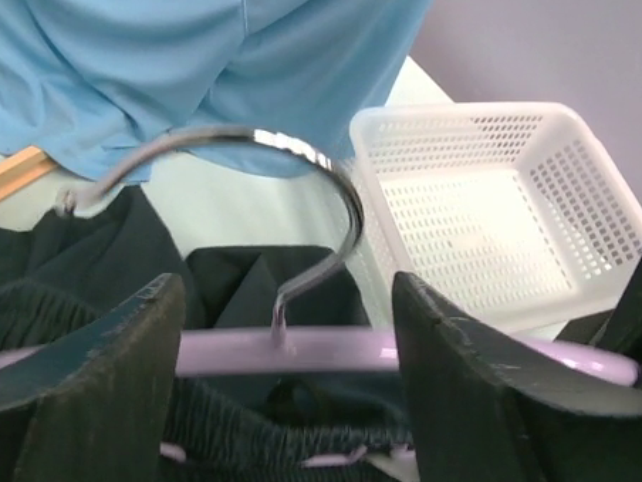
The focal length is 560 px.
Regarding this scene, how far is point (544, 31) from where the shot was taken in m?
0.738

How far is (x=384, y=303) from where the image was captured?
2.009 ft

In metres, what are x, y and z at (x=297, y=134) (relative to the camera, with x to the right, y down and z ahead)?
(-0.026, -0.118, 0.610)

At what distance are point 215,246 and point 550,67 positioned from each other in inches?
20.44

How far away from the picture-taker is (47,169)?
53.8cm

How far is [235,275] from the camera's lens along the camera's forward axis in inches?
21.60

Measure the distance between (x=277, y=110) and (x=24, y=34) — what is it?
10.08 inches

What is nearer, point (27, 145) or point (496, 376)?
point (496, 376)

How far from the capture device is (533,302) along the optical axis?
0.679 meters

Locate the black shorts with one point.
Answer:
(259, 479)

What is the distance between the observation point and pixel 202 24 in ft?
1.582

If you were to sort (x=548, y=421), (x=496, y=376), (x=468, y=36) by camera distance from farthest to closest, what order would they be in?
(x=468, y=36), (x=496, y=376), (x=548, y=421)

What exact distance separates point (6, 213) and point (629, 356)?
1.698 feet

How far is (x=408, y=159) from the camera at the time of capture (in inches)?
26.98

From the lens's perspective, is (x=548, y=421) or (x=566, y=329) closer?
(x=548, y=421)

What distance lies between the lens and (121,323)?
4.13 inches

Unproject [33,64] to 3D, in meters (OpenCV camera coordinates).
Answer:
(-0.288, -0.176, 0.532)

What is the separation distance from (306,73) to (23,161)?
11.05 inches
